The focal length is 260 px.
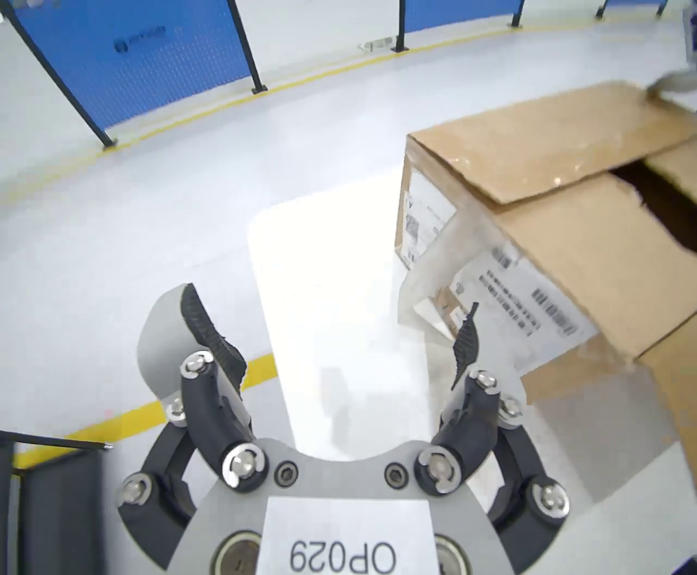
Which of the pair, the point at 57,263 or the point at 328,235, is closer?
the point at 328,235

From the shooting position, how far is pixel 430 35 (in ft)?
8.058

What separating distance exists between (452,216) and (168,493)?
24.0 cm

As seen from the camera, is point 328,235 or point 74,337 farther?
point 74,337

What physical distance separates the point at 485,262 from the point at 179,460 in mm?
218

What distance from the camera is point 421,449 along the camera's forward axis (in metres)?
0.063

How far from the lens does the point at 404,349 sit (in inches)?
11.64

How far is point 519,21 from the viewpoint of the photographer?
260.6 cm

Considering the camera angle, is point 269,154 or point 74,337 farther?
point 269,154

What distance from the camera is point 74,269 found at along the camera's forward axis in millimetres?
1392

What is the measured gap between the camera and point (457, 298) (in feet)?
0.838

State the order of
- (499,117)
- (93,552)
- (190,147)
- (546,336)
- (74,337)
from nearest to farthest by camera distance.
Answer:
(546,336)
(499,117)
(93,552)
(74,337)
(190,147)

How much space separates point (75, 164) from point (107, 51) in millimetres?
946

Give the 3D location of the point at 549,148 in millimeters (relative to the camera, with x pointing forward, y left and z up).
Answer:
(204, -176, 120)

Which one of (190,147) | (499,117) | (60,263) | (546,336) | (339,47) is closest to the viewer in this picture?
(546,336)

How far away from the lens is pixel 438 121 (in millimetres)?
1693

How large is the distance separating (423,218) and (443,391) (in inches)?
7.07

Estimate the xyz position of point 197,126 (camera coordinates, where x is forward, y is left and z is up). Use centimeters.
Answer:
(209.5, 116.2, 139.4)

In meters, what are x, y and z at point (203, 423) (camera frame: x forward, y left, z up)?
(0.066, 0.035, -0.033)

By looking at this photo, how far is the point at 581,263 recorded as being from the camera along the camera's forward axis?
0.154m

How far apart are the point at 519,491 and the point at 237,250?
139.9 centimetres

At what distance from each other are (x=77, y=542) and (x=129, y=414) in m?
0.413

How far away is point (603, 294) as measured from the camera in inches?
5.57
